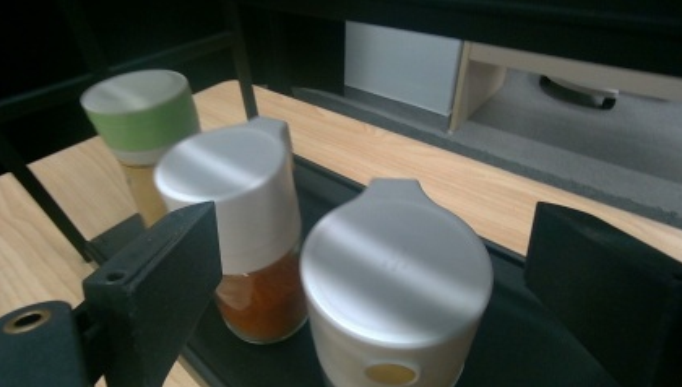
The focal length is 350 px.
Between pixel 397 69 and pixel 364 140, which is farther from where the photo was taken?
pixel 397 69

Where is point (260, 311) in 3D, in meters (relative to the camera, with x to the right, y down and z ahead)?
(-0.044, 0.064, 0.193)

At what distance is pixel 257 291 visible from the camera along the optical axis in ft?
0.592

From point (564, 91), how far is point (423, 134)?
985mm

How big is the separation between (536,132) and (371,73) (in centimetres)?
85.5

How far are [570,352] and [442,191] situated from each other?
0.183 m

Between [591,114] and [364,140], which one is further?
[591,114]

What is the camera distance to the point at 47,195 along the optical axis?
24.8cm

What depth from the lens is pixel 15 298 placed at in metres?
0.286

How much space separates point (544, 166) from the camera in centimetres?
148.6

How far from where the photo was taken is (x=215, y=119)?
52.5cm

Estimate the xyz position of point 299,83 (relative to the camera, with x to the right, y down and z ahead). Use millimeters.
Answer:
(-228, -606, 1954)

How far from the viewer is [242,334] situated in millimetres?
214

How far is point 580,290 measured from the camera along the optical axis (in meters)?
0.078

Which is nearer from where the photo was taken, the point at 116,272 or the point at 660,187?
the point at 116,272

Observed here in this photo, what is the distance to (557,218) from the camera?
0.085 meters

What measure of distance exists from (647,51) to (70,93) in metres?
0.322
